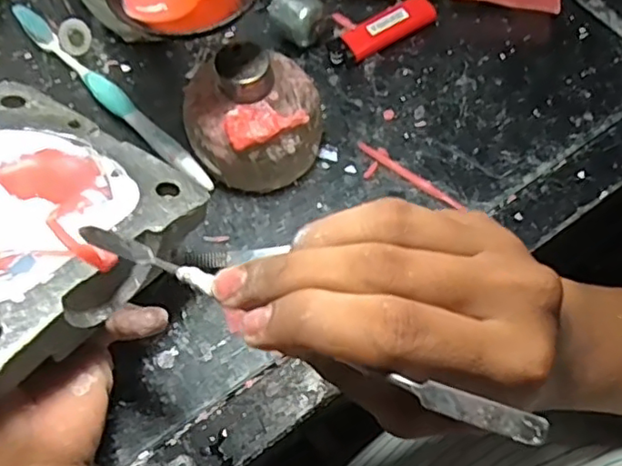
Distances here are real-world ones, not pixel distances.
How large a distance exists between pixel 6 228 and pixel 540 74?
0.325 meters

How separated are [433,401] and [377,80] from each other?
0.945ft

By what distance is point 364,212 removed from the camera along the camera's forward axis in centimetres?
19.4

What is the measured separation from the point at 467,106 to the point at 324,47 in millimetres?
104

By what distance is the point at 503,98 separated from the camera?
399 millimetres

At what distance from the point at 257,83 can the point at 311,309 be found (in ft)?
0.624

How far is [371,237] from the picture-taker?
0.189m

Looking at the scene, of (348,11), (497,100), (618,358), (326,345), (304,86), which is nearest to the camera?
(326,345)

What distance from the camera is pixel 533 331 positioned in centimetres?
18.2

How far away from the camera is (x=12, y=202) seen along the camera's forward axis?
283mm

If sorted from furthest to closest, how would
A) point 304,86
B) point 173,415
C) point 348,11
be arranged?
point 348,11, point 304,86, point 173,415

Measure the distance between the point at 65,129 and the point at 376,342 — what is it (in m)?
0.207

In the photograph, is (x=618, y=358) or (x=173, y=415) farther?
(x=173, y=415)

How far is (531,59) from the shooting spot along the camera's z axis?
0.414 meters

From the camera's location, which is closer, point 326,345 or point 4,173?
point 326,345

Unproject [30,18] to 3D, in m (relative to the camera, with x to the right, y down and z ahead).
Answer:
(-0.176, -0.134, 0.435)

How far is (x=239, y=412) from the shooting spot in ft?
1.032

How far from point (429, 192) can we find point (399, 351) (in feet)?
0.702

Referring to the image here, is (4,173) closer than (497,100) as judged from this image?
Yes

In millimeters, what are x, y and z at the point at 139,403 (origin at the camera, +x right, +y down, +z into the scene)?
(-87, 89, 318)

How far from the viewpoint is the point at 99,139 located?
312 mm

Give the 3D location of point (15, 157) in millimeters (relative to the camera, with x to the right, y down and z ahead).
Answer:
(-127, -31, 289)

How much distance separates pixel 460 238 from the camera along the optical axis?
0.194 meters
